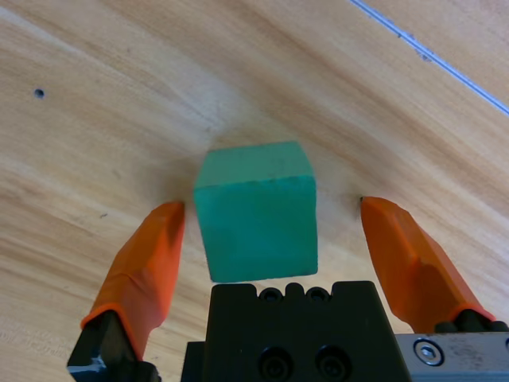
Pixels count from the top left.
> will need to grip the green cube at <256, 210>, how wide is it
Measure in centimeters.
Probably around 3.9 cm.
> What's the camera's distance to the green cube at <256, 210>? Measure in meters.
0.104 m from the camera.
